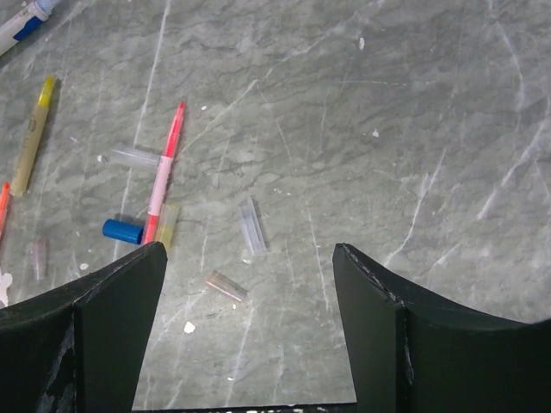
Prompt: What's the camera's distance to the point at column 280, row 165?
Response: approx. 0.29 meters

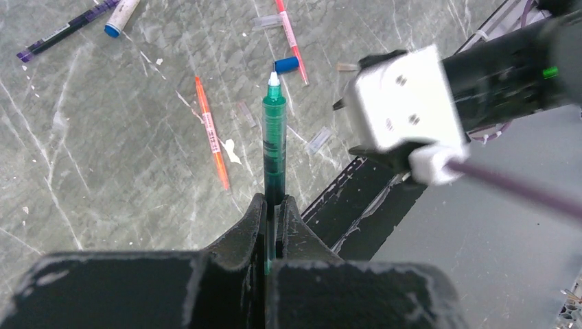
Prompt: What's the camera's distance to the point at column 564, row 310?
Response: approx. 0.56 meters

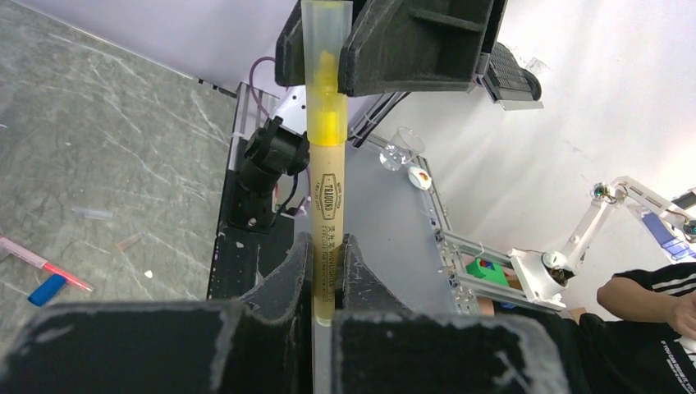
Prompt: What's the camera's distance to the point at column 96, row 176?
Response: approx. 0.47 meters

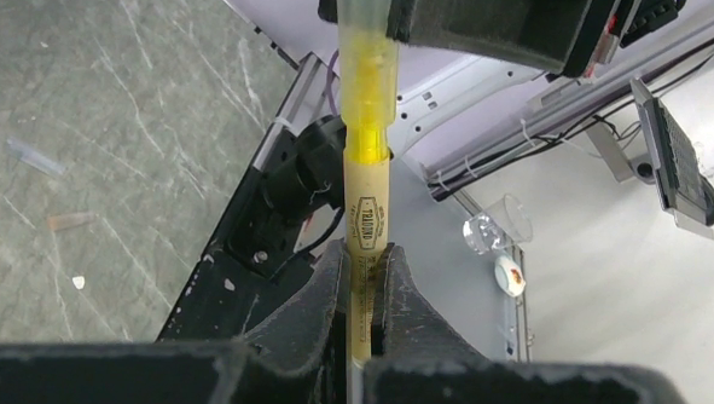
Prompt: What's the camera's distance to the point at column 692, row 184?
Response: approx. 0.74 meters

